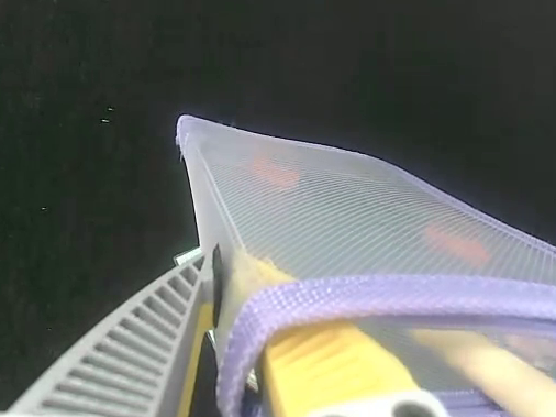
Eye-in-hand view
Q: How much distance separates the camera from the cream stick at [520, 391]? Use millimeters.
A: ~129 mm
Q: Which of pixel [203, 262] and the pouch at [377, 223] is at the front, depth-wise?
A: pixel [203, 262]
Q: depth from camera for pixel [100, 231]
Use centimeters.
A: ~29.4 cm
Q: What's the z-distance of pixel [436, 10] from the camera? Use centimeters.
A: ~36.2 cm
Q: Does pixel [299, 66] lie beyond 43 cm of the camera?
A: no
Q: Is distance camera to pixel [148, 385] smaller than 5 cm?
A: no
